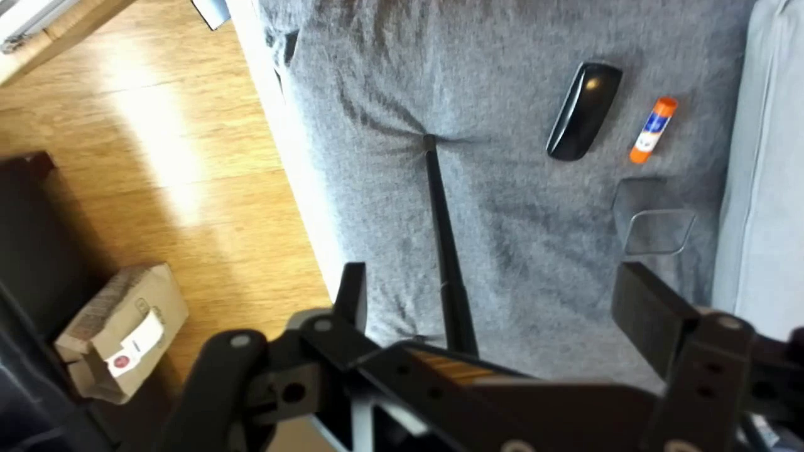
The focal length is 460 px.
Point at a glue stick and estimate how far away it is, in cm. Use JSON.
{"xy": [653, 130], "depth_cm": 70.0}
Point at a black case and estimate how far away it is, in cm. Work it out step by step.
Position in the image: (583, 110)
Edge pixels: (563, 160), (604, 63)
Size in the image = sqrt((604 - 563)^2 + (160 - 63)^2) = 105 px
Actual size ≈ 15.4 cm
Distance from the camera = focal length * actual size / size in the image = 460 * 15.4 / 105 = 67.5 cm
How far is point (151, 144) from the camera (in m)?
1.301
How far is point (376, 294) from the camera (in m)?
0.927
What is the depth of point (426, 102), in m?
0.735
